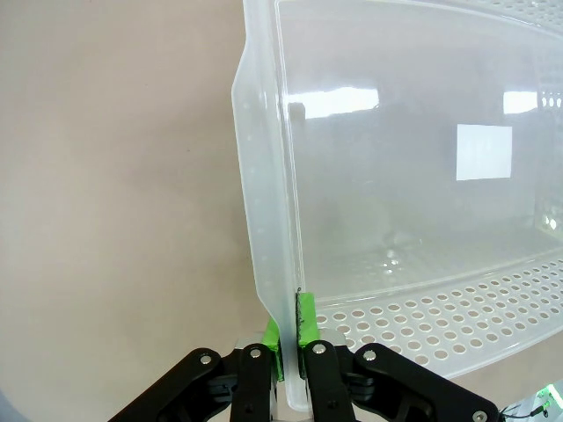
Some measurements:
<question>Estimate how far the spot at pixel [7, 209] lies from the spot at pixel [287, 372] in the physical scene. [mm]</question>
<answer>269</answer>
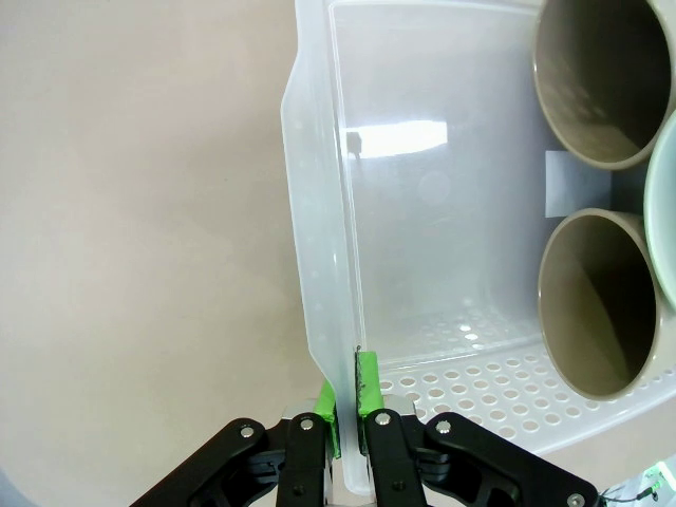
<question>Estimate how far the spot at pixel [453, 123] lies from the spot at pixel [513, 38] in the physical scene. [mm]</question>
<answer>60</answer>
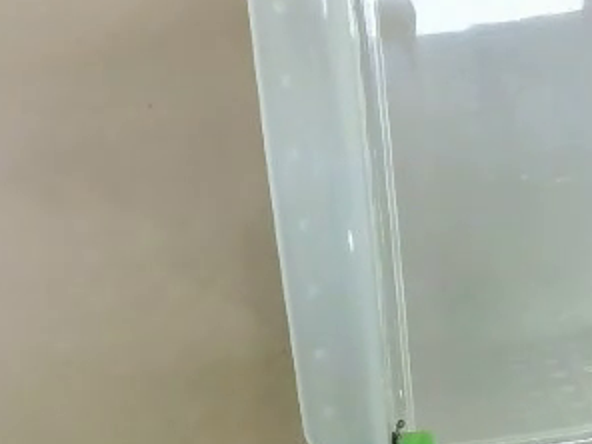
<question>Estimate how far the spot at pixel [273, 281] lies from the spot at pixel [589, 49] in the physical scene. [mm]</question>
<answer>109</answer>
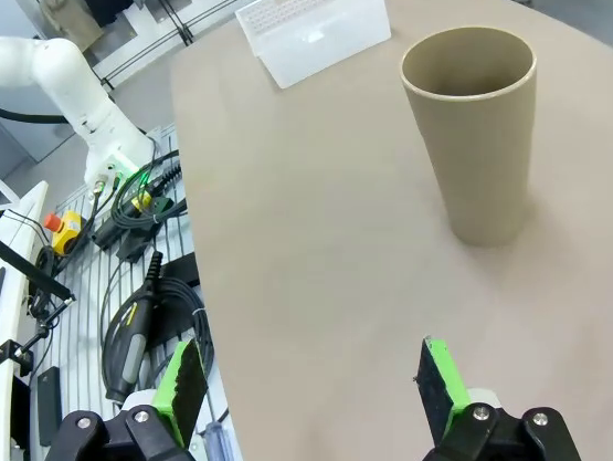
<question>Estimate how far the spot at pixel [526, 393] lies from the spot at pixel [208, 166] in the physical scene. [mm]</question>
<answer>462</answer>
